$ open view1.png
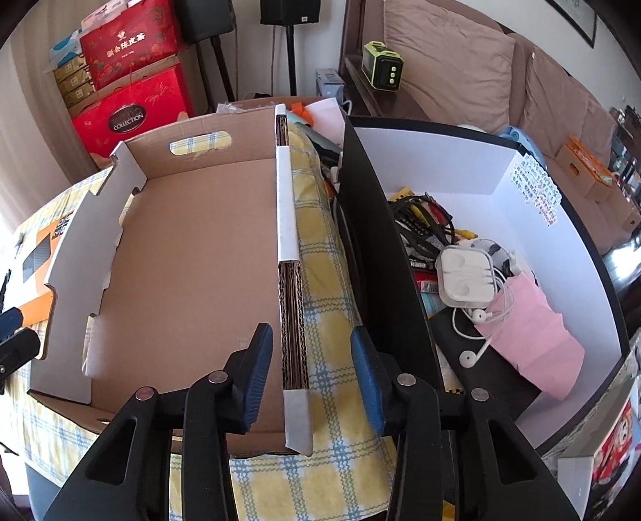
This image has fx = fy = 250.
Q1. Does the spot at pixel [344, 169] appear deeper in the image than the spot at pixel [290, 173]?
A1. Yep

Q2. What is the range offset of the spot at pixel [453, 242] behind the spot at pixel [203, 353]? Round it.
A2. The spot at pixel [453, 242] is farther by 13 centimeters.

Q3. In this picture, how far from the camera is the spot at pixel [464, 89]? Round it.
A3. It's 57 centimeters away.

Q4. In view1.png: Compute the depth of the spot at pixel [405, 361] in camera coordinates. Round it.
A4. The camera is 15 centimeters from the spot at pixel [405, 361].

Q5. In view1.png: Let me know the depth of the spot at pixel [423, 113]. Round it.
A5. 39 centimeters.

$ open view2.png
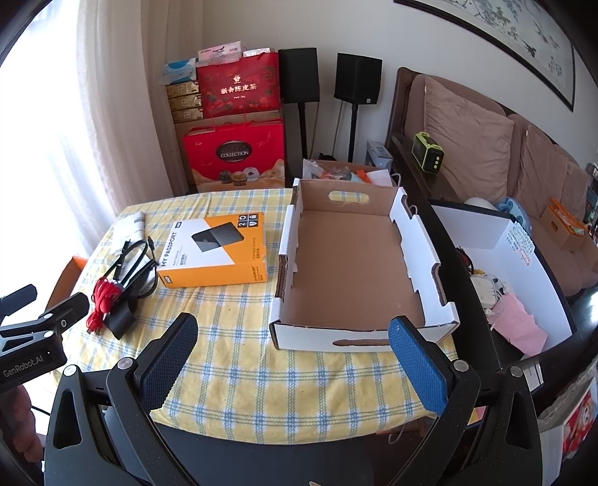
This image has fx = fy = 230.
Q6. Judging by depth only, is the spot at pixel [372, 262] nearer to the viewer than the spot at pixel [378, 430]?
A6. Nope

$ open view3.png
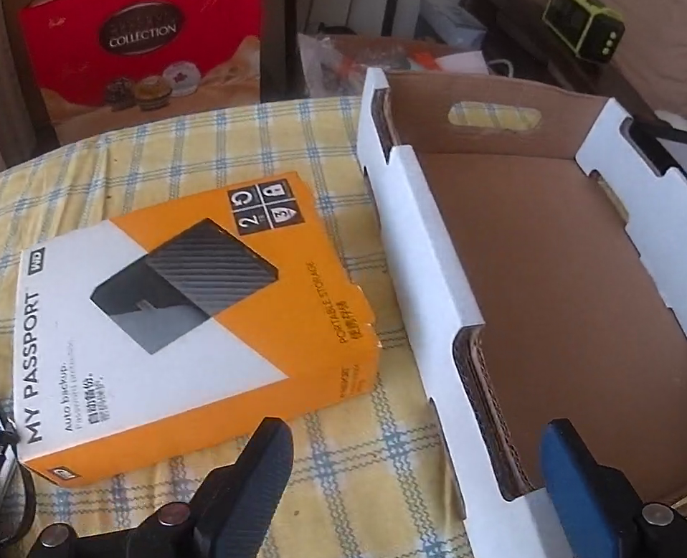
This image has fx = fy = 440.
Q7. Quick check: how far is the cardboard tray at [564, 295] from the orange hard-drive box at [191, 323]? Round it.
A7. 19 centimeters or so.

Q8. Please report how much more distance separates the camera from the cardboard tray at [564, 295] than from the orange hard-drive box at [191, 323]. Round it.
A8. The cardboard tray at [564, 295] is 7 centimeters farther back.

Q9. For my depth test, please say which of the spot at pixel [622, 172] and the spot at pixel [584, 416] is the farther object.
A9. Farther: the spot at pixel [622, 172]

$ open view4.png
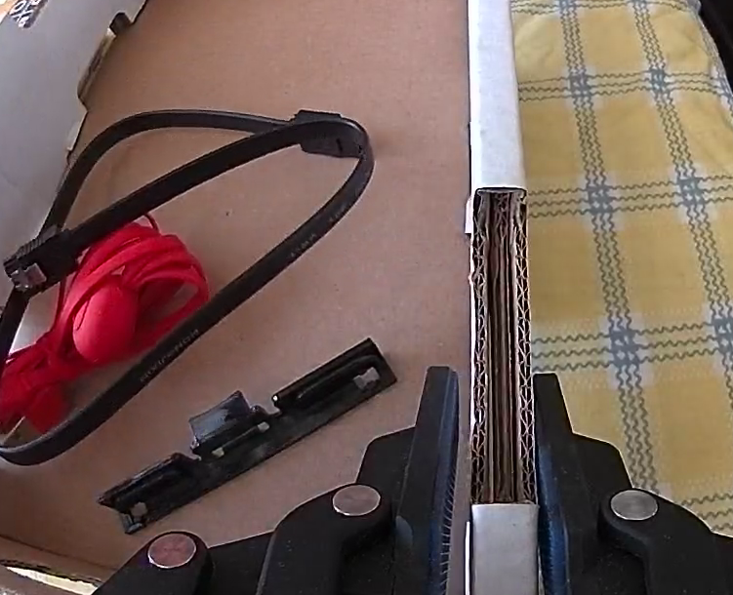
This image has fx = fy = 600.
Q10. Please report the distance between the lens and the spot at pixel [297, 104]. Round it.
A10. 21 centimeters from the camera.

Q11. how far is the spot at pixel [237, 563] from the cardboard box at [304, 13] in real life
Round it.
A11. It comes to 21 centimeters.

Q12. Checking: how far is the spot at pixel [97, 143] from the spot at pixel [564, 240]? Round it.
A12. Around 18 centimeters.

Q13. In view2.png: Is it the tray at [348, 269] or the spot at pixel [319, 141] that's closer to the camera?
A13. The tray at [348, 269].

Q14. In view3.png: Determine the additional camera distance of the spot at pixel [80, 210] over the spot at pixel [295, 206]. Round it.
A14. 5 centimeters behind.

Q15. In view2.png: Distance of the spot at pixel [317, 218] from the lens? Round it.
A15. 38 centimeters or so.

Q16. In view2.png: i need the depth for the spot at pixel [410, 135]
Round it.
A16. 87 centimeters from the camera.

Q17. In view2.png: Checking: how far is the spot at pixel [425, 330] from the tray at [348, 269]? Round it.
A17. Close to 14 centimeters.

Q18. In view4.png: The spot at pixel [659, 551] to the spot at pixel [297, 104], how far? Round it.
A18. It comes to 18 centimeters.

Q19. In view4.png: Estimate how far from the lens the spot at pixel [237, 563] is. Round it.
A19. Roughly 8 centimeters from the viewpoint.

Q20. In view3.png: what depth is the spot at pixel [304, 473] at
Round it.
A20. 16 centimeters or so.

